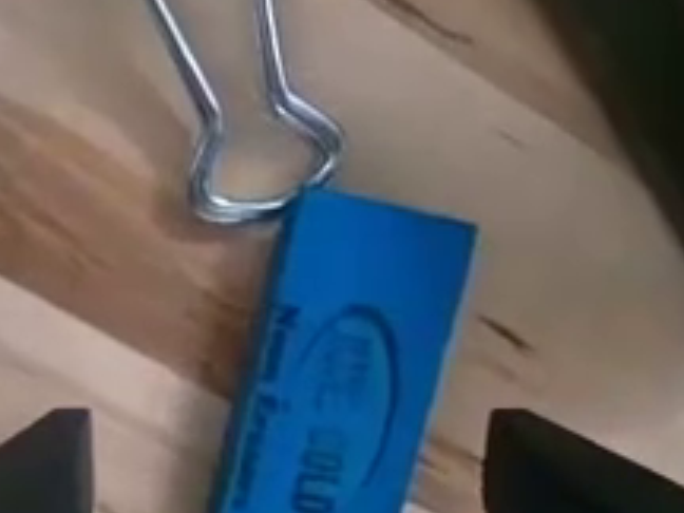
Please give distance of the spot at (61, 163) from the small blue eraser seen at (324, 413). Give it in inches. -> Around 1.4 in
Please give distance of the spot at (584, 74) from the spot at (432, 378). Give it in inches. -> Around 1.4 in
Please give distance of the spot at (172, 33) from the spot at (254, 470). Give it in inches. -> Around 1.8 in
Please give distance of the spot at (337, 359) from the spot at (457, 20). Give it in inches. -> Around 1.5 in
